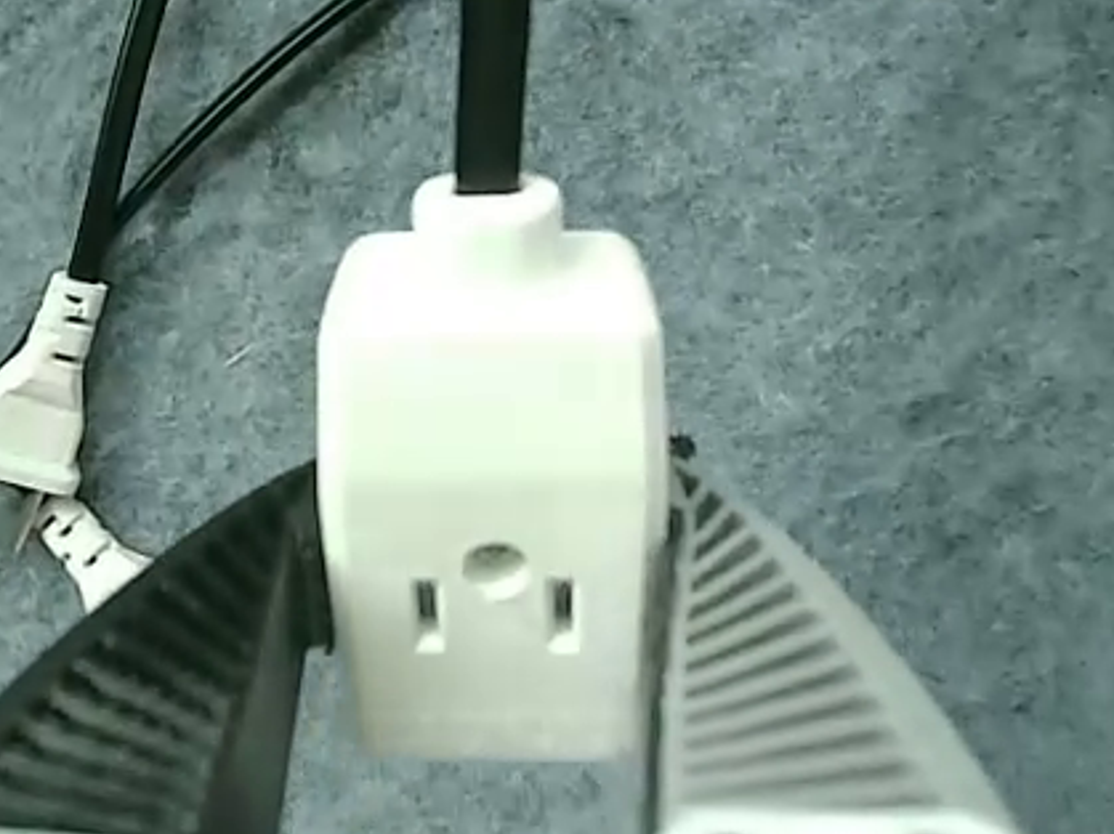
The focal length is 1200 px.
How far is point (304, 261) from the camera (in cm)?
21.9
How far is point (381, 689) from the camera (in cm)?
11.7
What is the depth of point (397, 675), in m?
0.117
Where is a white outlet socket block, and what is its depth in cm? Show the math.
Pixel: (490, 450)
Edge pixels: (493, 195), (493, 758)
Span in pixels = 758 - 195 = 563 px
Real span ~ 5.5 cm
Distance = focal length * real span / span in pixels = 1200 * 5.5 / 563 = 11.7 cm
